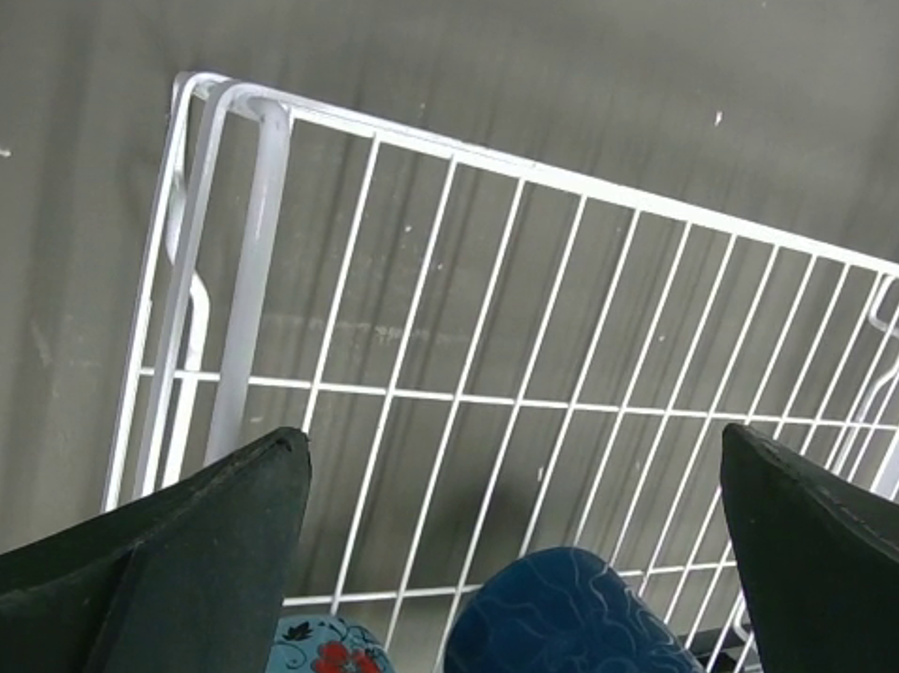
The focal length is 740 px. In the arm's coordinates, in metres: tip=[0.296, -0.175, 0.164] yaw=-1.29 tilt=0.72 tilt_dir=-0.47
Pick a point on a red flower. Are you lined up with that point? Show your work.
Red flower: at (343, 668)
Spot straight below the gripper: (310, 279)
Gap right in the picture ≈ -0.021 m, after correcting for the viewing angle (in raw pixels, the point is right of the landing spot)
Gap up in the picture ≈ -0.116 m
Picture right, in the arm's axes = (cos(yaw), sin(yaw)) = (cos(-1.29), sin(-1.29)) = (0.277, -0.961)
Picture up, in the arm's axes = (-sin(yaw), cos(yaw)) = (0.961, 0.277)
Move = gap right × picture right + gap up × picture up = -0.021 × (0.277, -0.961) + (-0.116) × (0.961, 0.277) = (-0.117, -0.012) m
Goal = tip + move = (0.296, -0.175) + (-0.117, -0.012) = (0.179, -0.187) m
Length of the move = √((-0.117)² + (-0.012)²) = 0.118 m
Lined up (within 0.02 m)? 0.118 ≥ 0.02, so no
